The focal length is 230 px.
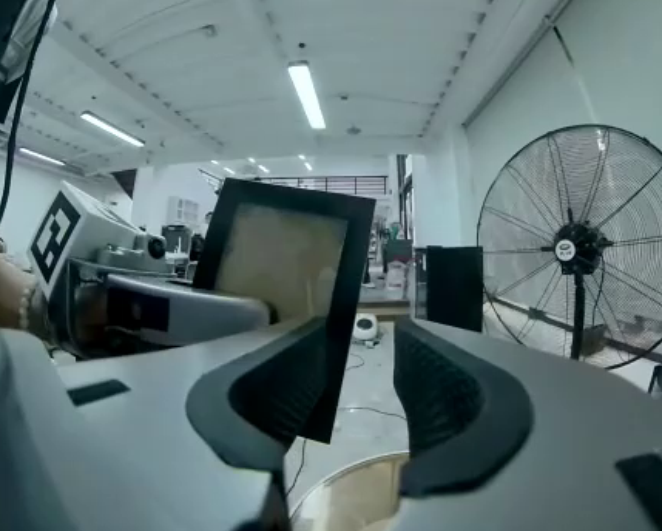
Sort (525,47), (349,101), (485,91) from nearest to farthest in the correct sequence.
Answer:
(525,47), (485,91), (349,101)

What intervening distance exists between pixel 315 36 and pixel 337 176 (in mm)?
2970

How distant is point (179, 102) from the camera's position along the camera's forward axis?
2396mm

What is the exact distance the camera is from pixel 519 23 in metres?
0.757

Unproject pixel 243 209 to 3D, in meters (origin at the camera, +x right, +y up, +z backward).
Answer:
(-0.061, 0.037, -0.155)

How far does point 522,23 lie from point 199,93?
3441mm

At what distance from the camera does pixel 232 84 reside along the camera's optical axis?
6.926 feet

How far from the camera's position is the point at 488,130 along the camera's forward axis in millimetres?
1831

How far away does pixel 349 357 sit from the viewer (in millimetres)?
2305

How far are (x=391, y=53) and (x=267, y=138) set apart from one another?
2591 mm

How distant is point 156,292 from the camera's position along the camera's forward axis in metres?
0.116

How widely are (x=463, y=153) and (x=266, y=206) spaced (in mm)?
3045

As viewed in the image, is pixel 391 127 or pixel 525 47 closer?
pixel 525 47

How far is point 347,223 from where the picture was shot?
139 mm

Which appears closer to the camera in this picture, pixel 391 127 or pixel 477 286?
pixel 477 286

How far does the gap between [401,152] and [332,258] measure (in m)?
3.921

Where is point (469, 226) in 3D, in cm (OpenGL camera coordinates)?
(160.5, 40.3, -240.6)

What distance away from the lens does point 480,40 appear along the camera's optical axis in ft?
3.816

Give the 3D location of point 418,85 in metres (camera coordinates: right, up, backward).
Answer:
(1.001, 2.050, -2.061)

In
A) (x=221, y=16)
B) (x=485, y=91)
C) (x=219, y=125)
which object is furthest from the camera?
(x=219, y=125)

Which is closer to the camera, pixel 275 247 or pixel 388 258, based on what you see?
pixel 275 247

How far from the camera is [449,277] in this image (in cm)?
142.9

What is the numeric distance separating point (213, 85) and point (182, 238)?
3146 mm
